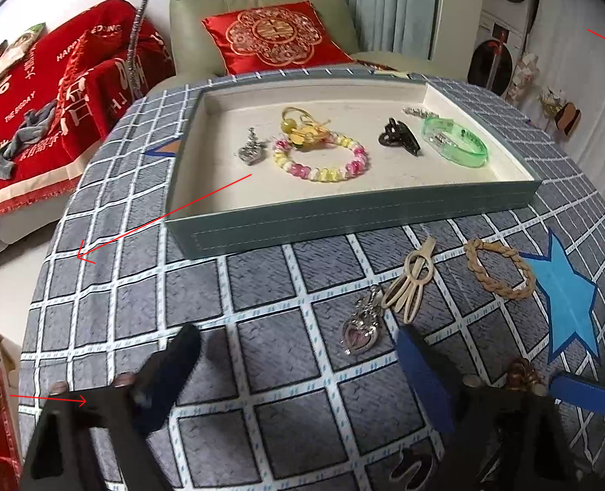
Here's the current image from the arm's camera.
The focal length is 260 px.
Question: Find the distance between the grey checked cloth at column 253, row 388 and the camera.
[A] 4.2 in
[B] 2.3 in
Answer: A

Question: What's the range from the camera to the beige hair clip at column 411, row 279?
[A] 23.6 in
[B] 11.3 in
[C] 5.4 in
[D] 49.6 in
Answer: C

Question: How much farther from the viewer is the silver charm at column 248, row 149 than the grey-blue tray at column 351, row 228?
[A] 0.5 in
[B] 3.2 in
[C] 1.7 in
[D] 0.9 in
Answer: C

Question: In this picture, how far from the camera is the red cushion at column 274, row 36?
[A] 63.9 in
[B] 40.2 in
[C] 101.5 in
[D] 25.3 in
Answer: D

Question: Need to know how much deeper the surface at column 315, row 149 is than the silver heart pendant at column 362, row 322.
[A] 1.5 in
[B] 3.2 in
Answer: B

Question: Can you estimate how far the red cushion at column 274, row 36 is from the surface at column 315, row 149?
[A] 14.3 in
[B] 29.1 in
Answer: B

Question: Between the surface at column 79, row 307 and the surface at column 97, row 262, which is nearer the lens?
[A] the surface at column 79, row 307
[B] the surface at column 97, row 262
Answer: A

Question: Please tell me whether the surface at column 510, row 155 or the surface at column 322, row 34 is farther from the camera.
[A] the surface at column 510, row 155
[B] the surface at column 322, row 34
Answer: B

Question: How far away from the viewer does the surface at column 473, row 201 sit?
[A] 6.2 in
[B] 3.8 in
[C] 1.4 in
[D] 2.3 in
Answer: A

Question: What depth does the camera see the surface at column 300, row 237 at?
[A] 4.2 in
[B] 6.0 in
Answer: B

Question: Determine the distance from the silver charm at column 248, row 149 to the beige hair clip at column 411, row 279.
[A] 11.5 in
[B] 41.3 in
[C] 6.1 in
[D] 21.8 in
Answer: C

